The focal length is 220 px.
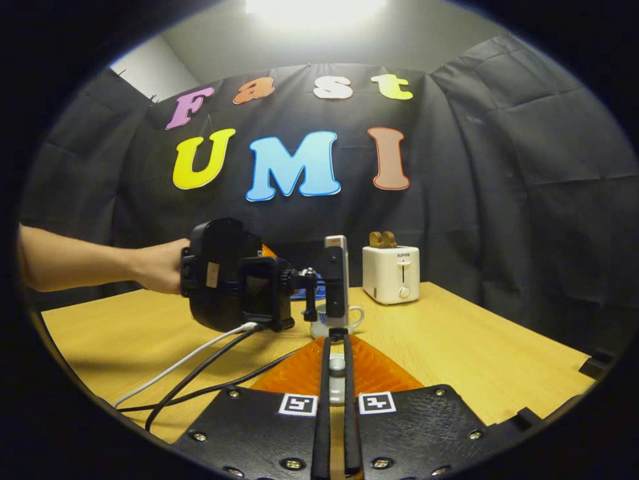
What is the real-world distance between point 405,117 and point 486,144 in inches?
15.33

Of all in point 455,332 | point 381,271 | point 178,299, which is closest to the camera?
point 455,332

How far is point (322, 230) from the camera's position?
757mm

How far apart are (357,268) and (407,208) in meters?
0.322

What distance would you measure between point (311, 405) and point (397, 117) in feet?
3.430

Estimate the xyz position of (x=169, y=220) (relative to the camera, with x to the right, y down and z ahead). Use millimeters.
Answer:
(-647, -99, 745)

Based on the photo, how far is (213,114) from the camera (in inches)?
30.90

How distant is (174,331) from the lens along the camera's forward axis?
353 millimetres

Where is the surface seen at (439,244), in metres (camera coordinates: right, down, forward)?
(0.460, 0.017, 0.725)

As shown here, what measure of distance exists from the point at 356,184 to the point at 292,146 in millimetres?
305

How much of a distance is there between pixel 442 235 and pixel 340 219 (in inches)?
15.80

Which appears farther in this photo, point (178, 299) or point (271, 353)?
point (178, 299)

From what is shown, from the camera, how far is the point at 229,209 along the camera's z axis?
757 mm

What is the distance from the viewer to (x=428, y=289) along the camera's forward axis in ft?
2.036

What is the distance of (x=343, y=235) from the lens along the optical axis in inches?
29.77

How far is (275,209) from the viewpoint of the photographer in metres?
0.754

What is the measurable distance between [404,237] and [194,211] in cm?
84.2

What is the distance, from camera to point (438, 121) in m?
0.721

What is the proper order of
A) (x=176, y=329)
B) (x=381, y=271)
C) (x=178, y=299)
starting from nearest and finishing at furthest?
(x=176, y=329), (x=381, y=271), (x=178, y=299)

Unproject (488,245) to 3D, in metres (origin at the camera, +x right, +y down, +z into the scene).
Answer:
(0.596, 0.019, 0.582)

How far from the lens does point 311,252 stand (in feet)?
2.510

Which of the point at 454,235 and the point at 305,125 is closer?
the point at 454,235

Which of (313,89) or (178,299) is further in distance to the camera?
(313,89)
